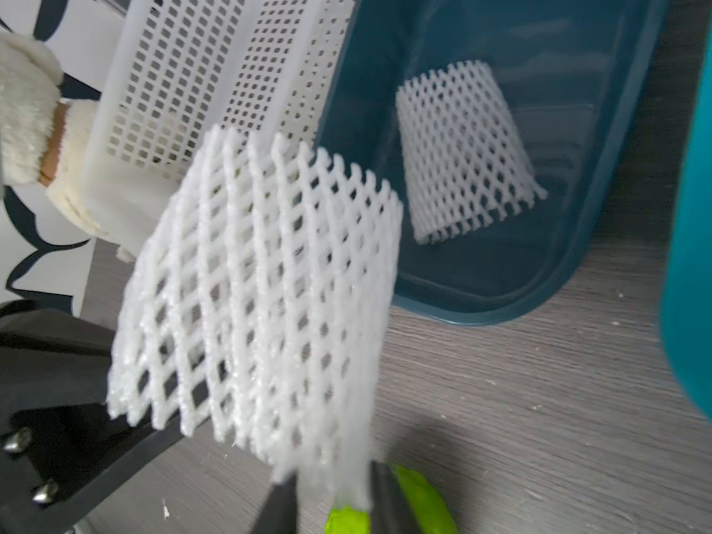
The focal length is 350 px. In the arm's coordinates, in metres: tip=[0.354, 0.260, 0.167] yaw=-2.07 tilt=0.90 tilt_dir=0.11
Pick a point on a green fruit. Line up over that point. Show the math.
Green fruit: pixel (347, 527)
Where the gripper would land: (359, 473)
Offset right in the image ≈ -0.055 m
Offset up in the image ≈ -0.046 m
Image right, in the arm's axes = (cos(yaw), sin(yaw)) = (cos(-2.07), sin(-2.07)) = (-0.479, -0.878)
Image up, in the arm's axes = (-sin(yaw), cos(yaw)) = (0.878, -0.479)
Move = offset right * image right + offset up * image up = -0.055 * (-0.479, -0.878) + (-0.046) * (0.878, -0.479) = (-0.014, 0.070) m
Target = tip + move = (0.354, 0.260) + (-0.014, 0.070) = (0.340, 0.330) m
Distance to move = sqrt((-0.014)^2 + 0.070^2) = 0.071 m
Already lined up (within 0.02 m)? 0.071 >= 0.02, so no
